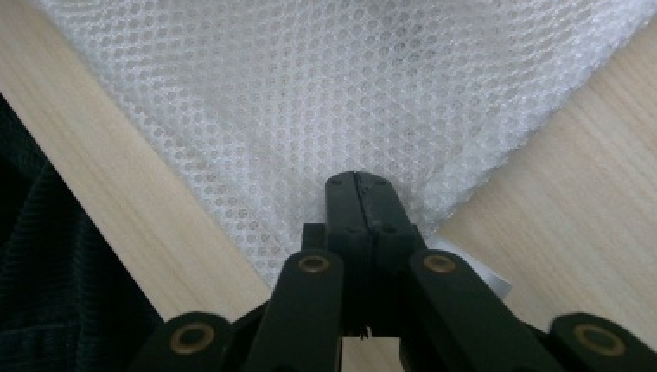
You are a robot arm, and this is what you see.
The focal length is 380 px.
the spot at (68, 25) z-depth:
10.6cm
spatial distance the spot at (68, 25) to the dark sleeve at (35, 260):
9.7cm
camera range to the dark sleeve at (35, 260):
14.8cm
